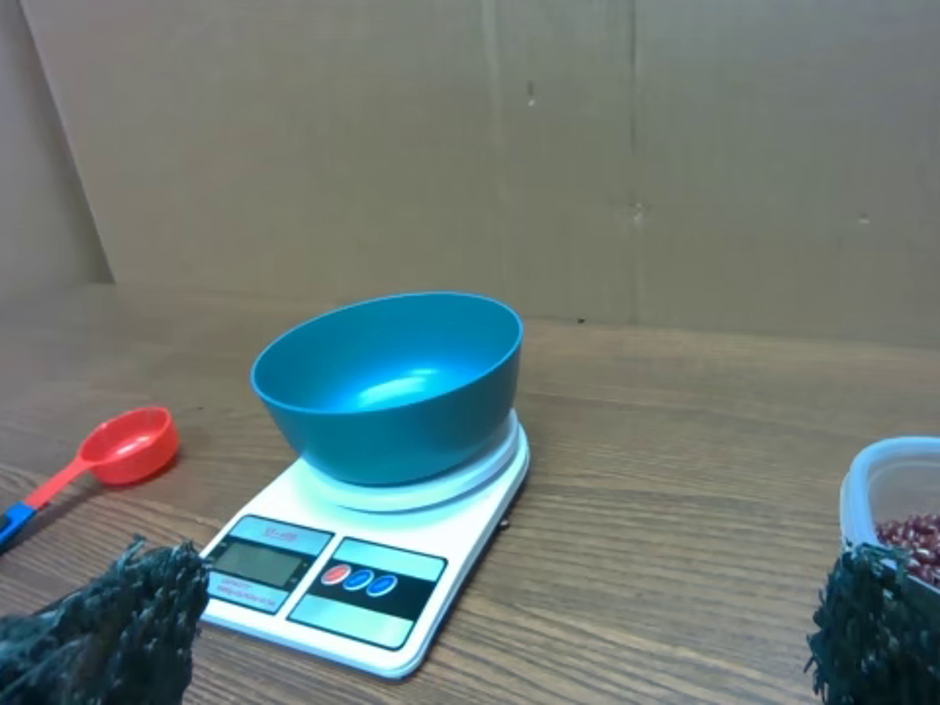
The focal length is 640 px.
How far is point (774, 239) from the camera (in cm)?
56.5
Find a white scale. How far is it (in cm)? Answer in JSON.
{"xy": [343, 559], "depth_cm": 34.7}
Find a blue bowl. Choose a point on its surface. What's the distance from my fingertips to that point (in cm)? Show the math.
Where the fingertips would meet: pixel (518, 582), depth ≈ 9.5 cm
Blue bowl: pixel (382, 382), depth ≈ 47.0 cm
Forward = object depth − fingertip depth = 47.0 − 9.5 = 37.5 cm
Right of the fingertips ≈ -10.1 cm
Down from the fingertips ≈ -1.0 cm
Distance = √(forward² + right² + down²) = √(37.5² + (-10.1)² + (-1.0)²) = 38.8 cm
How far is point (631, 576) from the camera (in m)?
0.343
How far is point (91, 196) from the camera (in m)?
0.917
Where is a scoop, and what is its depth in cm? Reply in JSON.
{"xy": [126, 453], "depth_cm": 45.4}
